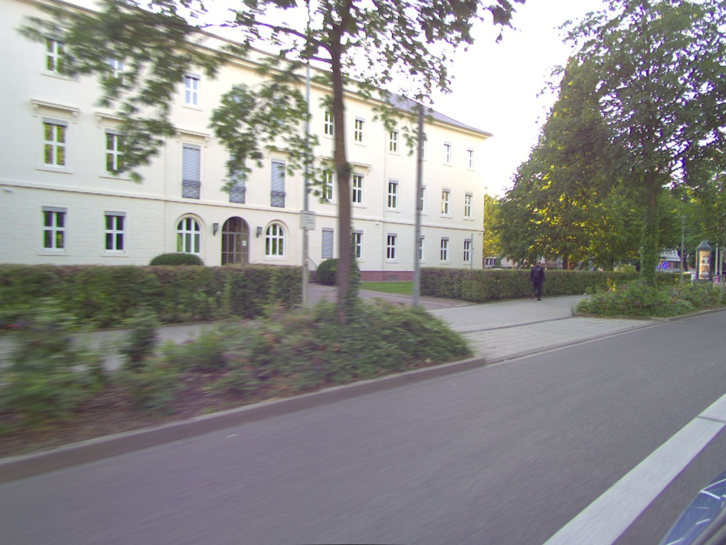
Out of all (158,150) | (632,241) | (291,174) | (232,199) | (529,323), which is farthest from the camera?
(632,241)

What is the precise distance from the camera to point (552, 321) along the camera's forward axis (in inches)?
507

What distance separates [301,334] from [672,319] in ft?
40.9

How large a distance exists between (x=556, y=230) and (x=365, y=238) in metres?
12.9

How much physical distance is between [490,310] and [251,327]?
420 inches

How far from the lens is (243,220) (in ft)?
91.4

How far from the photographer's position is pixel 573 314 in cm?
1512

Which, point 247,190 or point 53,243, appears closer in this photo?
point 53,243

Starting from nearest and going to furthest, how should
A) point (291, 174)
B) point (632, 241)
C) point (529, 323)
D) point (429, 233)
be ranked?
1. point (291, 174)
2. point (529, 323)
3. point (632, 241)
4. point (429, 233)

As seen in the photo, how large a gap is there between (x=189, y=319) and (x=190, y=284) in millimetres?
811

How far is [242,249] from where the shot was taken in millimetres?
29418

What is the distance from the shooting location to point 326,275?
25.7 meters

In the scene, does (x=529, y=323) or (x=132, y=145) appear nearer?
(x=132, y=145)

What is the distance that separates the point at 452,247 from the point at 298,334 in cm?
3459

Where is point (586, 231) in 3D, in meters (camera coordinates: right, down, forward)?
(13.75, -2.44, 27.97)

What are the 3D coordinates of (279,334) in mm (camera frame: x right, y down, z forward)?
(-1130, 793, 6044)

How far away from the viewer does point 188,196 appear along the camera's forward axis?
2562 centimetres

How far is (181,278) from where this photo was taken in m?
10.3

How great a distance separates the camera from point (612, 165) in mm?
15755

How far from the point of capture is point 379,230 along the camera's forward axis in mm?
34272

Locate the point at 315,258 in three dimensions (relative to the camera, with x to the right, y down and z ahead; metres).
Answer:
(-3.28, -0.94, 30.73)

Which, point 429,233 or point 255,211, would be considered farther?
point 429,233

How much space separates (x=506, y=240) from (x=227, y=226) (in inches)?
789
